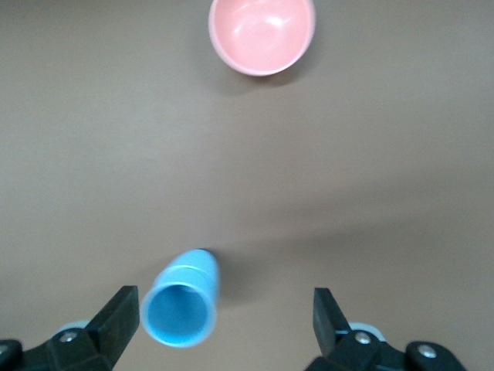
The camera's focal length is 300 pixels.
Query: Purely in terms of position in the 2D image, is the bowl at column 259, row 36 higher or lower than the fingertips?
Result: higher
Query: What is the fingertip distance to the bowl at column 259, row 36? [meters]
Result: roughly 0.390 m
